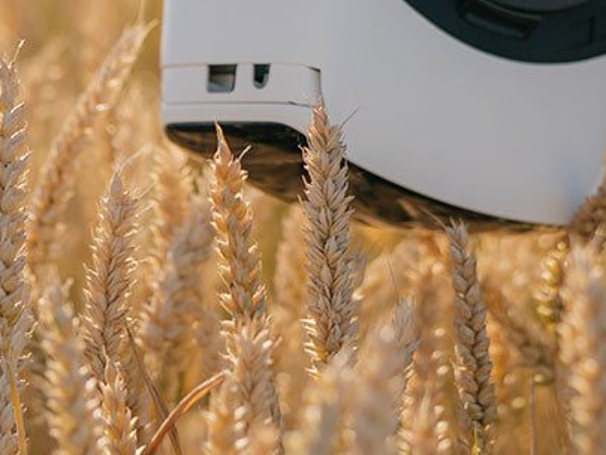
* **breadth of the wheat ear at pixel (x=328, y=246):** 0.016 m
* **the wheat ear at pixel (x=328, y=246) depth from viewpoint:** 0.846 m
